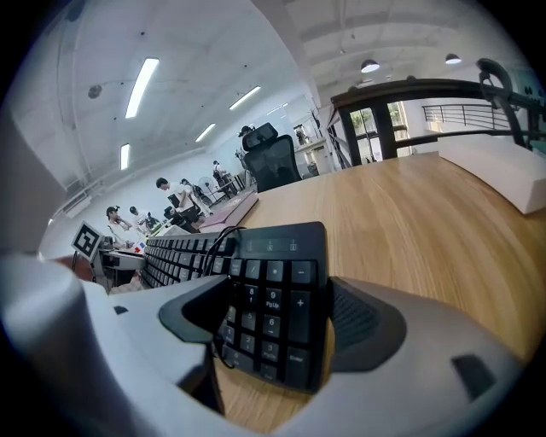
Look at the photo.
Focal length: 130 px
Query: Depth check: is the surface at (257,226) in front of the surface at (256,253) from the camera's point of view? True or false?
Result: False
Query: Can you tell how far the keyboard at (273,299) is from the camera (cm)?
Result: 9.4 cm
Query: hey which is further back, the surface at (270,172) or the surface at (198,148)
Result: The surface at (198,148)
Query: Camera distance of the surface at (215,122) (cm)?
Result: 435.0 cm
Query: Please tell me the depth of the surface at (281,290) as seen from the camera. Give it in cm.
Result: 9.5 cm
